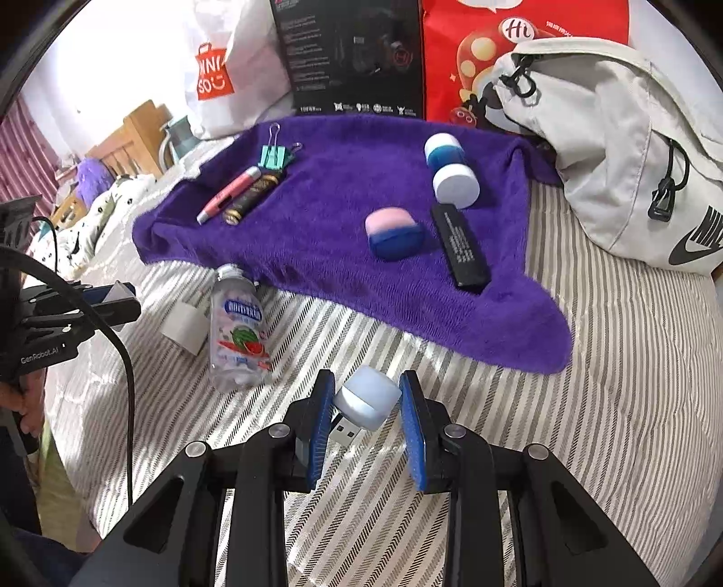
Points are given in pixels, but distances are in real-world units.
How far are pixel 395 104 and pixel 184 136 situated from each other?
45.9cm

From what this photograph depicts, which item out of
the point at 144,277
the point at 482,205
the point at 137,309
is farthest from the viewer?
the point at 144,277

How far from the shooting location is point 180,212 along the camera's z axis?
0.24 meters

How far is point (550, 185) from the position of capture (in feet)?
0.73

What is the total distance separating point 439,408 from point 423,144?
0.26 metres

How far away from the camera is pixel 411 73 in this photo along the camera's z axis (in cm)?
24.8

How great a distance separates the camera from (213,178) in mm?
260

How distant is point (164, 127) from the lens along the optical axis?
15.14 inches

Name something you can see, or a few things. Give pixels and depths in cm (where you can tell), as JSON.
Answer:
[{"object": "clear watermelon-label bottle", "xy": [237, 325]}, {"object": "white cube", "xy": [185, 327], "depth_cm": 16.0}, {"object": "blue-white bottle", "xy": [449, 169], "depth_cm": 18.4}, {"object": "grey backpack", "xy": [609, 135]}, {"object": "black stick", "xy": [460, 246], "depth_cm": 17.4}, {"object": "pink-blue case", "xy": [393, 232], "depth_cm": 17.5}]

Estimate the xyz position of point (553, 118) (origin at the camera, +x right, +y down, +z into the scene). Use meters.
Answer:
(0.144, -0.146, 0.141)

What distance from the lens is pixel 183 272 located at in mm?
222

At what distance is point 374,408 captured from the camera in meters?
0.10

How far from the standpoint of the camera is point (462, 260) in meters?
0.17

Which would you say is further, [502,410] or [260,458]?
[502,410]

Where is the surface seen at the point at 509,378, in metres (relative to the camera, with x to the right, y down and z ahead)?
(0.082, 0.041, 0.143)

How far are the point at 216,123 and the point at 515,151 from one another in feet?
1.49

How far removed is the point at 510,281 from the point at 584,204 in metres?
0.14

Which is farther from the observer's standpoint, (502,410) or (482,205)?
(482,205)
